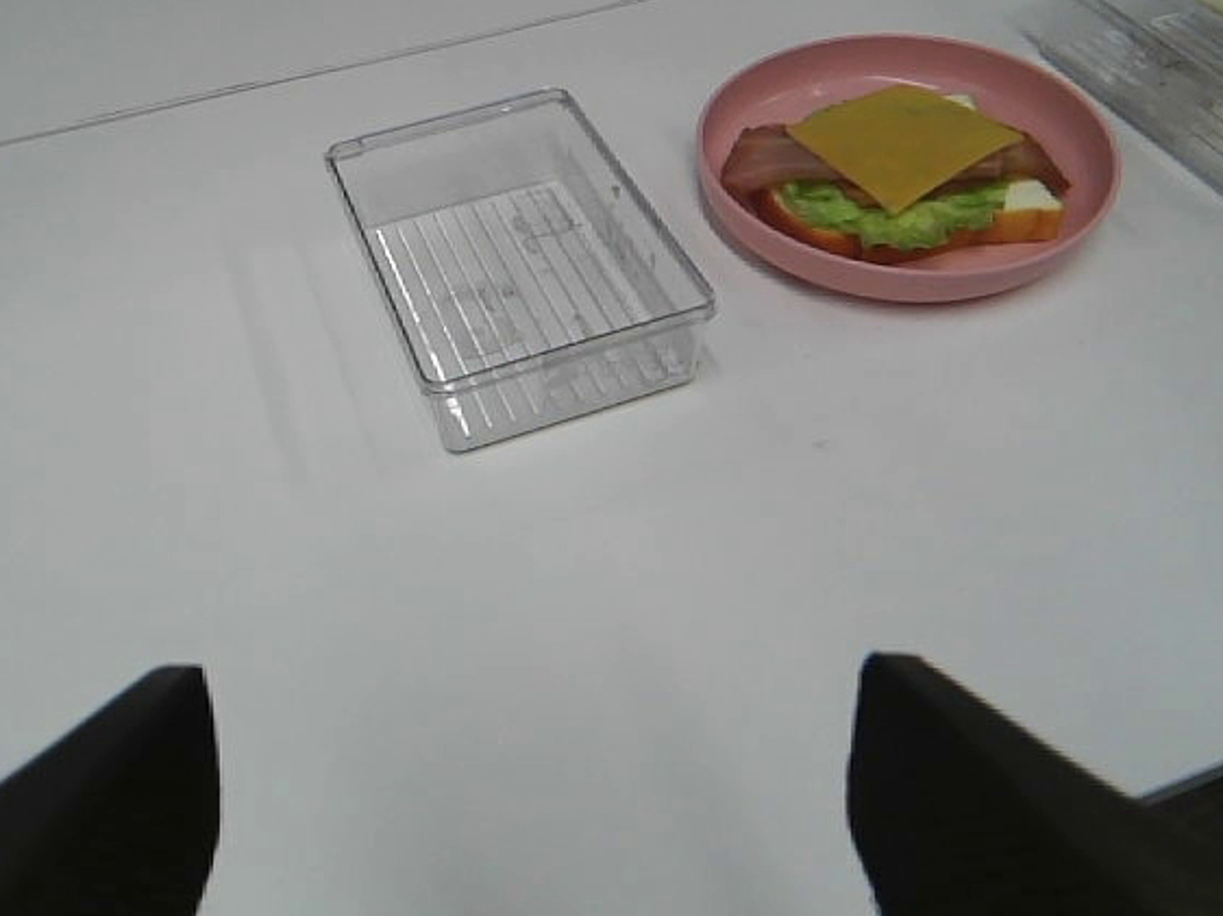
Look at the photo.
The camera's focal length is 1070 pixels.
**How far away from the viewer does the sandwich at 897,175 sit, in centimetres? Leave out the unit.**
53.0

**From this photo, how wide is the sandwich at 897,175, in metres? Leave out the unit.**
0.154

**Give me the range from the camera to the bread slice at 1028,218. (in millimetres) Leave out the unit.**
525

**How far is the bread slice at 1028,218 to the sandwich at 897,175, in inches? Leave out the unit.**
2.6

